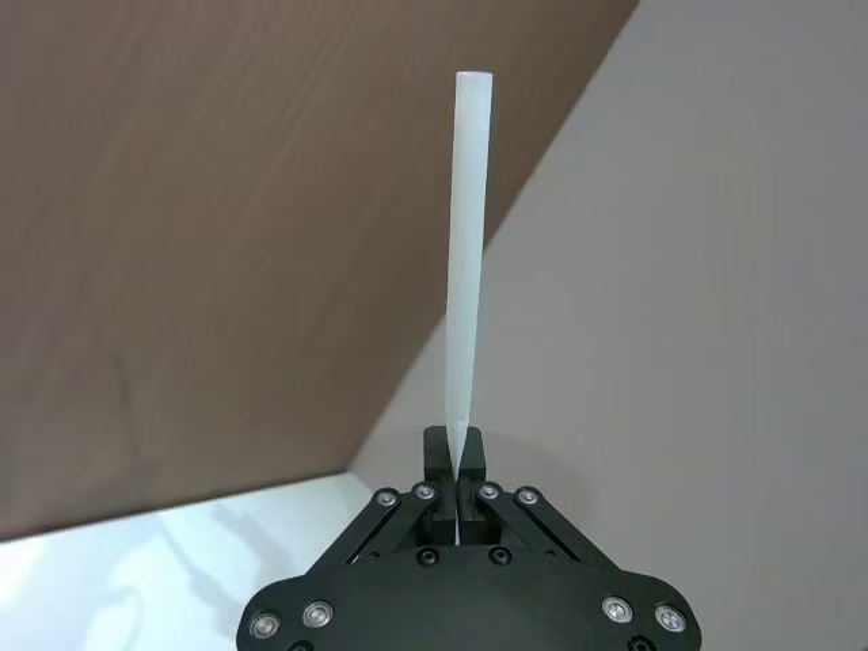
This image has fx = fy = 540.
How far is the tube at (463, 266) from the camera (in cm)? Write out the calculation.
True size ≈ 11.4 cm
Opposite edges: (452, 473), (475, 71)
Apparent size = √((475 − 452)² + (473 − 71)²) = 403 px
Depth = focal length × true size / apparent size = 540 × 11.4 / 403 = 15.3 cm
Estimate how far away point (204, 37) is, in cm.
31.9
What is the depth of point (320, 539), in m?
0.649
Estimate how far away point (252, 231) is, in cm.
43.2
